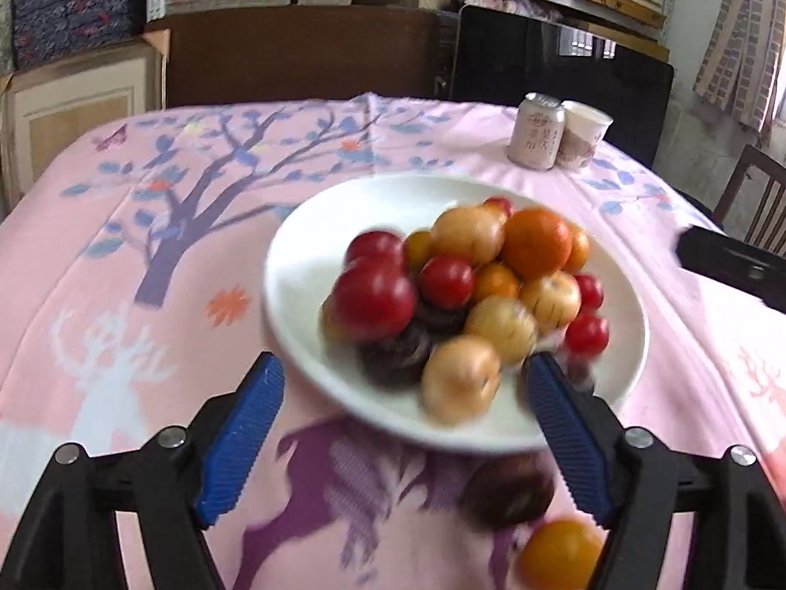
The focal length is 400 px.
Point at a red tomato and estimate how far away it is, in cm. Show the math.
Pixel: (444, 279)
Endpoints: (421, 268), (471, 294)
Size in the image = sqrt((471 - 421)^2 + (294 - 268)^2) = 56 px
Real size ≈ 3.1 cm
Distance from the camera = focal length * real size / size in the image = 400 * 3.1 / 56 = 22.1 cm
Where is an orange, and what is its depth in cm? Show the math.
Pixel: (537, 236)
Endpoints: (537, 208), (537, 278)
Size in the image = 278 - 208 = 70 px
Real size ≈ 4.3 cm
Distance from the camera = focal length * real size / size in the image = 400 * 4.3 / 70 = 24.6 cm
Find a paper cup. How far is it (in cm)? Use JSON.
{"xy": [587, 125], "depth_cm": 45.8}
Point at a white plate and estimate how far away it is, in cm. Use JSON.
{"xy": [308, 247], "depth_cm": 26.9}
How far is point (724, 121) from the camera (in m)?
1.115
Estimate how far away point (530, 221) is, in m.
0.231
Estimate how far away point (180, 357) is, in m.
0.204
